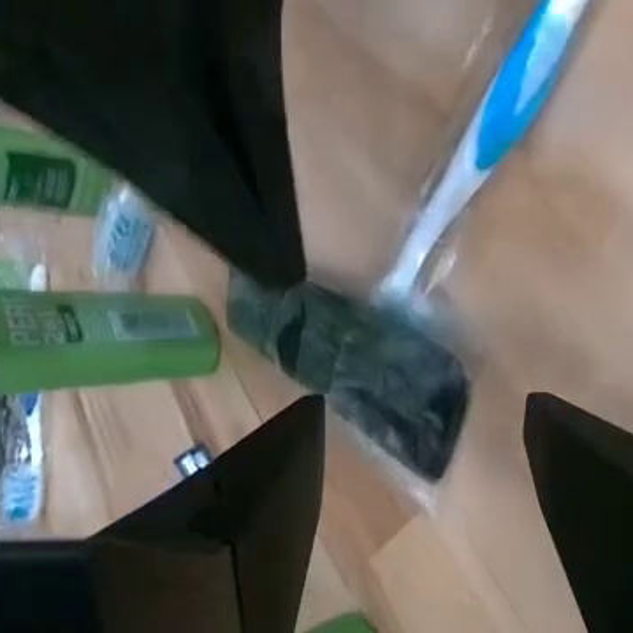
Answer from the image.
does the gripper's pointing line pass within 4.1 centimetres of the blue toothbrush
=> nope
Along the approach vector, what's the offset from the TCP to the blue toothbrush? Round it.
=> 3 centimetres
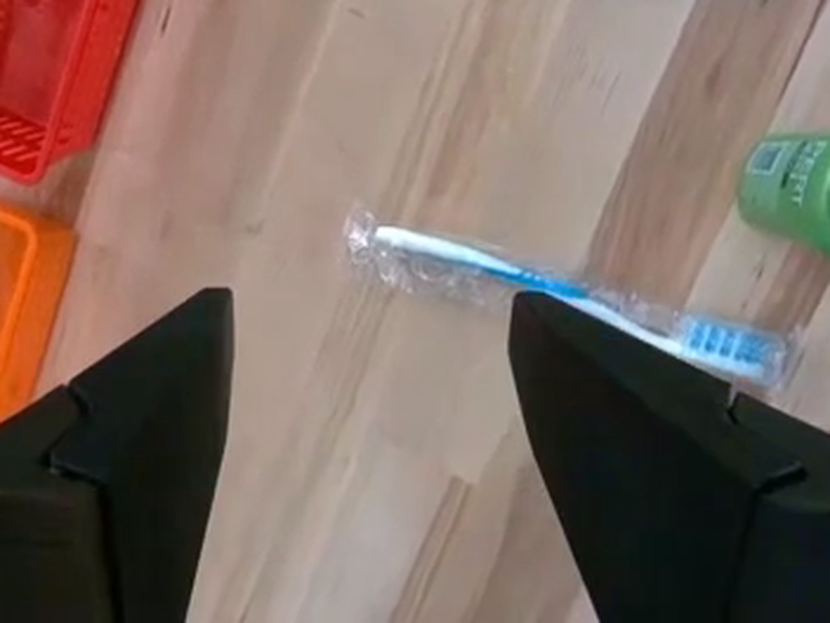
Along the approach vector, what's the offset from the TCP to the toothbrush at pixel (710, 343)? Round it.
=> 17 centimetres
